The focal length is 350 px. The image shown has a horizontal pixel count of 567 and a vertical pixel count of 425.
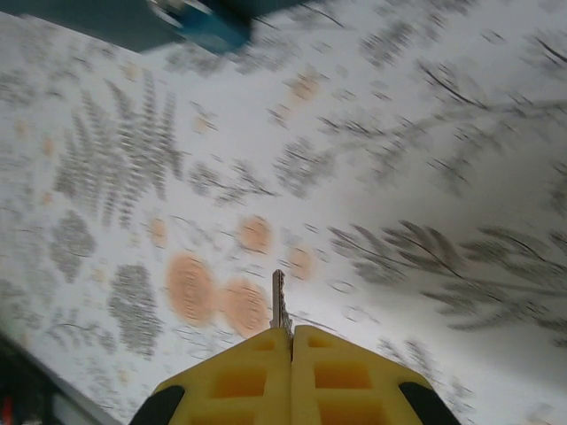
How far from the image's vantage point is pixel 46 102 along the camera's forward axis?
0.278m

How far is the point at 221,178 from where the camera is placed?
0.572ft

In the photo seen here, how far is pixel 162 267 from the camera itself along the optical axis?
20.5 centimetres

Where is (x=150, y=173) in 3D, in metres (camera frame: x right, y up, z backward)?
(-0.081, 0.023, -0.206)

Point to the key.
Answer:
(280, 301)

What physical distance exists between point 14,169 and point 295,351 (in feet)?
1.191

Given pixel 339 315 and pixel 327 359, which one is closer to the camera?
pixel 327 359

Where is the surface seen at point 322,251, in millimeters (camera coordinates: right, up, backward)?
(15, -16, -144)

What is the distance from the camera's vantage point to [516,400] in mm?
108

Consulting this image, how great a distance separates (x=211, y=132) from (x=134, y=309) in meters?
0.129

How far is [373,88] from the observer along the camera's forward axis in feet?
0.422

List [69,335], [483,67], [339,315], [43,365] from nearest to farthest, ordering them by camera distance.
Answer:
[483,67] → [339,315] → [69,335] → [43,365]

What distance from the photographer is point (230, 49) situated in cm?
16.2

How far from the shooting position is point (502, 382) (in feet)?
0.361

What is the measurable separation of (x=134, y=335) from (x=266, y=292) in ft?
0.390

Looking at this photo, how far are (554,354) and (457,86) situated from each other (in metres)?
0.088

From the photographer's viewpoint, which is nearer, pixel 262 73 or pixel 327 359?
pixel 327 359

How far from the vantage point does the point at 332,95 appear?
0.138 m
